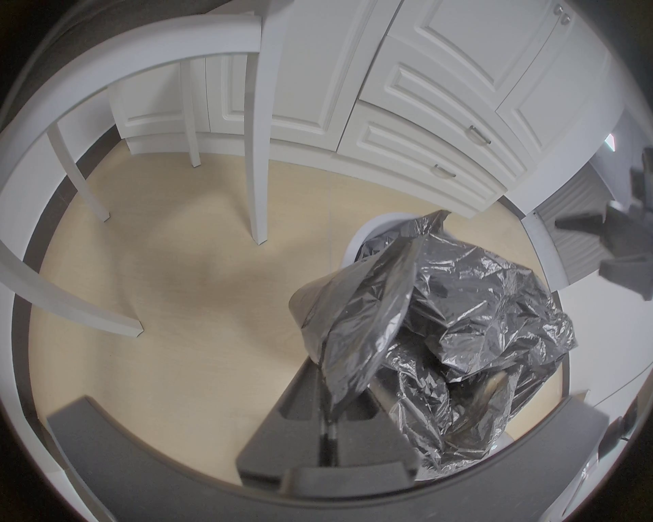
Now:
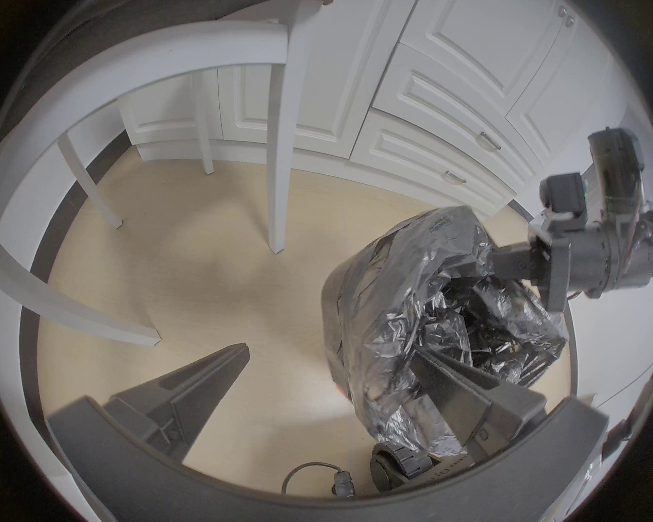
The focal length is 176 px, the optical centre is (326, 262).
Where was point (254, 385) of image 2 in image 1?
[236, 376]
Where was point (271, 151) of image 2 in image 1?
[248, 142]
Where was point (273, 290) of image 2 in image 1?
[256, 281]
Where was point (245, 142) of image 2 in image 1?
[232, 134]
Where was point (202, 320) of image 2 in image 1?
[185, 311]
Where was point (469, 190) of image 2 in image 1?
[458, 184]
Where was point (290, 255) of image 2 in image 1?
[273, 246]
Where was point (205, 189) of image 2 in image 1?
[192, 182]
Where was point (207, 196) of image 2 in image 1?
[193, 189]
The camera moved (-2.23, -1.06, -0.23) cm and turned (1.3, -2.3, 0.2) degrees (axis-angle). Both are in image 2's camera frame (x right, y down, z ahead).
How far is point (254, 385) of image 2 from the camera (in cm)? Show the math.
In image 1: (236, 376)
Lens distortion: too large to triangulate
Depth by eye ≈ 26.8 cm
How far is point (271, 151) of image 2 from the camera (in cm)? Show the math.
In image 1: (248, 142)
Lens distortion: too large to triangulate
Depth by eye ≈ 19.1 cm
